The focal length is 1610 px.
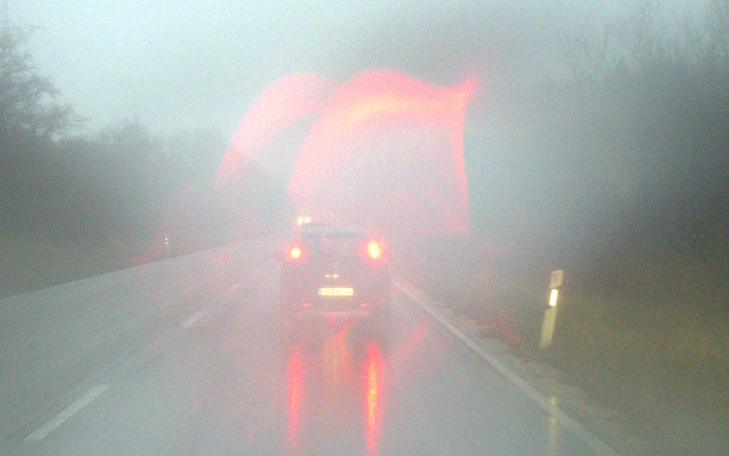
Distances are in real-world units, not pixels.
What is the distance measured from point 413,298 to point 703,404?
34.1 ft

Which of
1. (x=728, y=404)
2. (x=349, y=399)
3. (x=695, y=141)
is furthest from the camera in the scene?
(x=695, y=141)

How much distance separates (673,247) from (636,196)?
6.35m

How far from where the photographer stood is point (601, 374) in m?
15.7

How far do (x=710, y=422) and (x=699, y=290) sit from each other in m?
16.6

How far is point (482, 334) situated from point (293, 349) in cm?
467

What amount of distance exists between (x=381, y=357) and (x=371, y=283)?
1.07 meters

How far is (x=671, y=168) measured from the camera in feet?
107

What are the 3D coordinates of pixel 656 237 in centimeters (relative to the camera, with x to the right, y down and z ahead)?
(595, 20, 3289)

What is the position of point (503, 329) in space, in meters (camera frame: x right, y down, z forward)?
(1.63, 1.18, 18.91)

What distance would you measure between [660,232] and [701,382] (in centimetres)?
1764

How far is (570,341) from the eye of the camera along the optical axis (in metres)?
18.8

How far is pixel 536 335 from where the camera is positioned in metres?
18.9

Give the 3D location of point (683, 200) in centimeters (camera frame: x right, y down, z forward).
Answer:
(643, -55, 3260)

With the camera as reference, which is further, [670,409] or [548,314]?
[548,314]

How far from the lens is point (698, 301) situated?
93.0 ft

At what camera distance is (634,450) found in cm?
1091

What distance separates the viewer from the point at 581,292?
61.6 feet

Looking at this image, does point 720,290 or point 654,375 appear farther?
point 720,290

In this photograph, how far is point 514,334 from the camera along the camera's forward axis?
1885 cm

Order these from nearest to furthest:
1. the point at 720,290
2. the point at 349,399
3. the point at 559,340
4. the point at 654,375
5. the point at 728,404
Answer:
the point at 728,404
the point at 654,375
the point at 559,340
the point at 349,399
the point at 720,290

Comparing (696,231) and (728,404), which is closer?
(728,404)

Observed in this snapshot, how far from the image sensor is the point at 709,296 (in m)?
29.2
